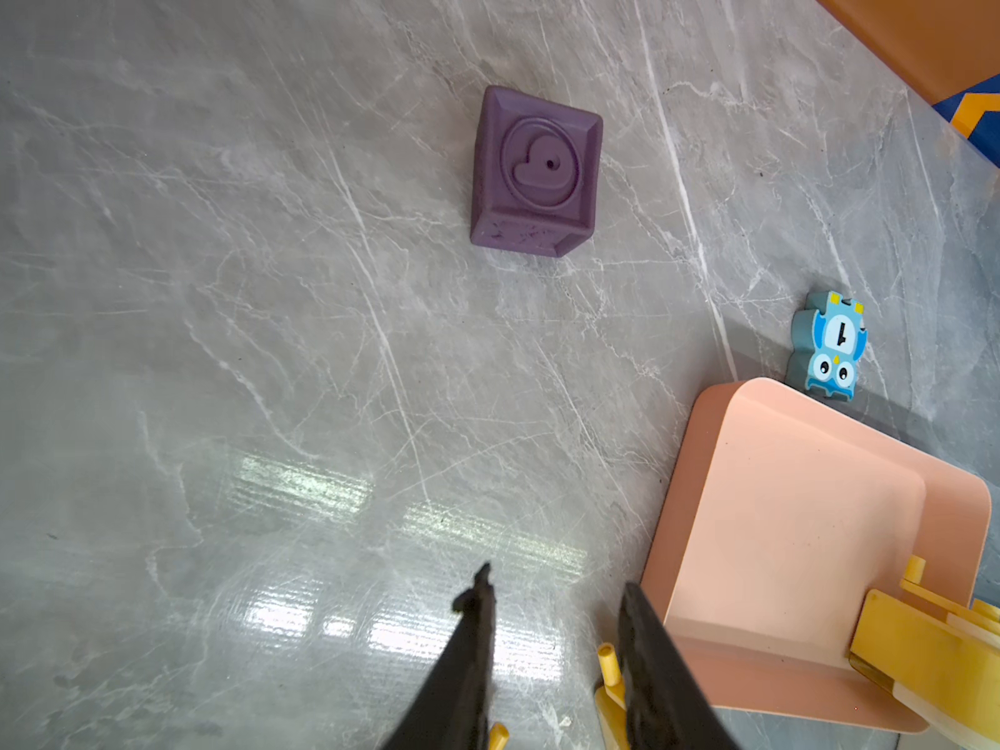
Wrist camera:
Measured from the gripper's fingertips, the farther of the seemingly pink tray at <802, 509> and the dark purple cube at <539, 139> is the seemingly pink tray.
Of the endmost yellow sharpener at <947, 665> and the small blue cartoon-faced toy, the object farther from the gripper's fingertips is the endmost yellow sharpener.
